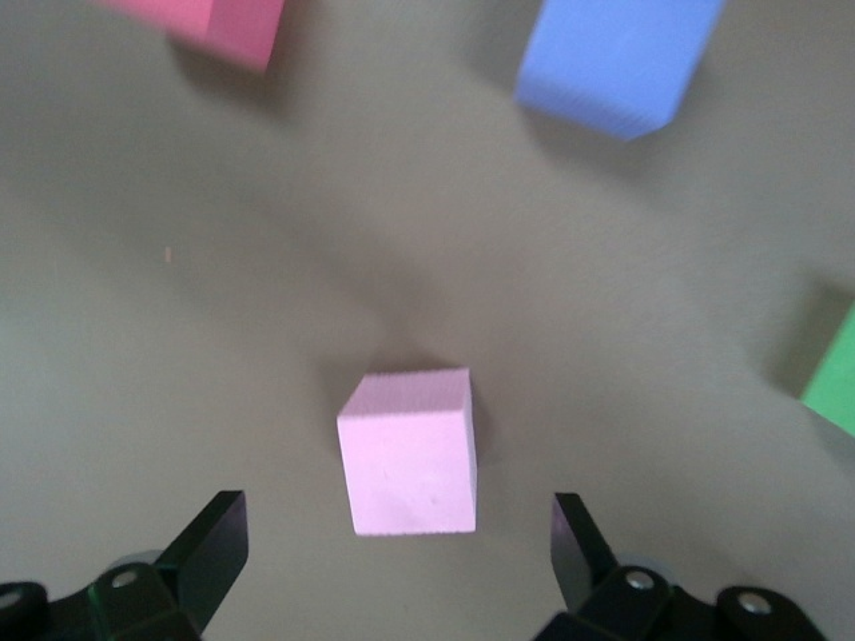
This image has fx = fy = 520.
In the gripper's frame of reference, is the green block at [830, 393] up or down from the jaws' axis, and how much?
Up: 2.1cm
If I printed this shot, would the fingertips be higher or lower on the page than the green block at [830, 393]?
Lower
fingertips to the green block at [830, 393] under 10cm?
No
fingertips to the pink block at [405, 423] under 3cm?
No
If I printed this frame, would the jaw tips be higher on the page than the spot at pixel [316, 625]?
Yes
